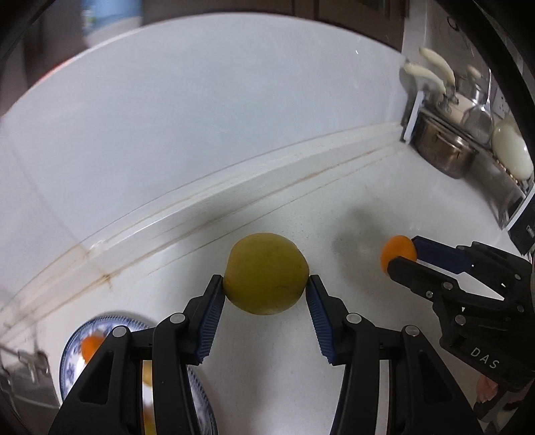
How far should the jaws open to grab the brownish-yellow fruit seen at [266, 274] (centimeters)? 4.4 centimeters
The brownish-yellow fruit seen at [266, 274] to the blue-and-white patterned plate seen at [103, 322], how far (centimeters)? 21.5 centimeters
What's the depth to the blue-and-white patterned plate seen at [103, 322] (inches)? 6.4 inches
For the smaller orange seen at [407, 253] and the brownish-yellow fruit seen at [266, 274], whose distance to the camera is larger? the smaller orange
